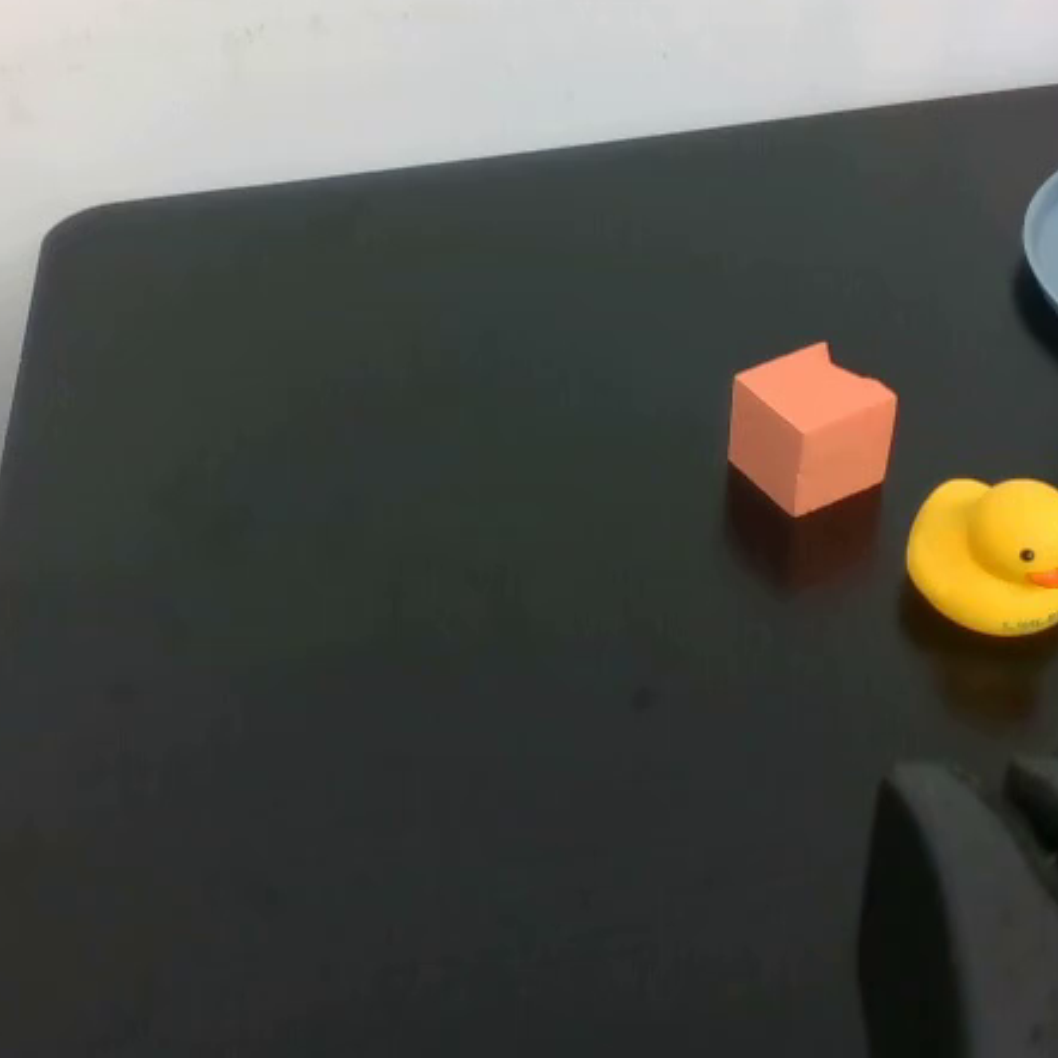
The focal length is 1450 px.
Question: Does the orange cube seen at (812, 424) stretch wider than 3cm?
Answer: yes

